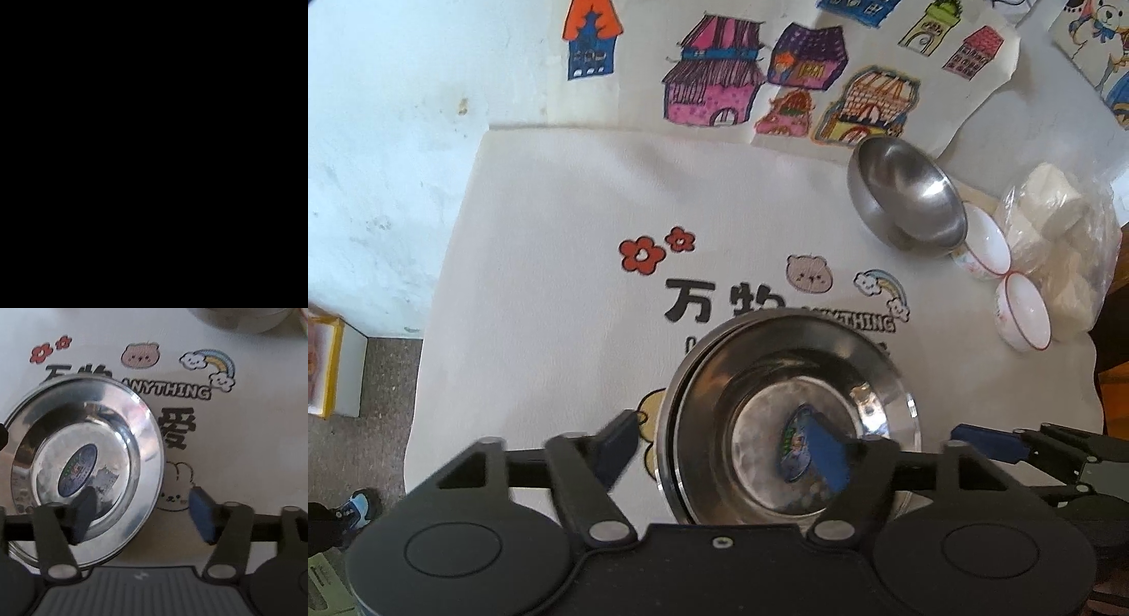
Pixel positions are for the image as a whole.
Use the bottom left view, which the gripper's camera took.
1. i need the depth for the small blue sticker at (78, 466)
Looks like 23.0cm.
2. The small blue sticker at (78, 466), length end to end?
About 5.3cm.
